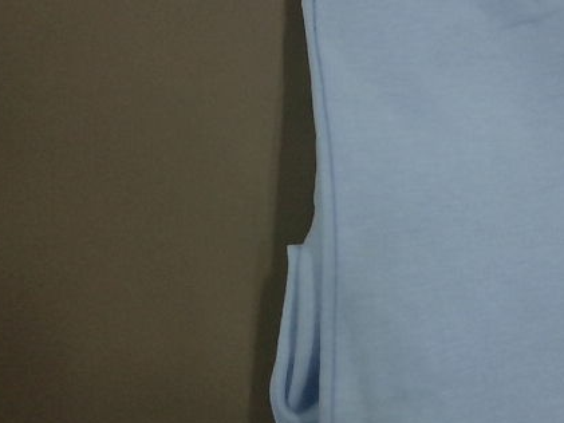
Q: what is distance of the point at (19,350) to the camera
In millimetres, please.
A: 186 millimetres.
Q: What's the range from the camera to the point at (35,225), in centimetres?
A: 19.5 centimetres.
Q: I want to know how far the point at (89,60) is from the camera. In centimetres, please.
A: 21.1 centimetres.
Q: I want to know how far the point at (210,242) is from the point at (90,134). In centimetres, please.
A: 5.3 centimetres.
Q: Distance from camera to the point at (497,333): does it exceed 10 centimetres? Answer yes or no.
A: Yes.
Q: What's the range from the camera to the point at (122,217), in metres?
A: 0.198 metres.
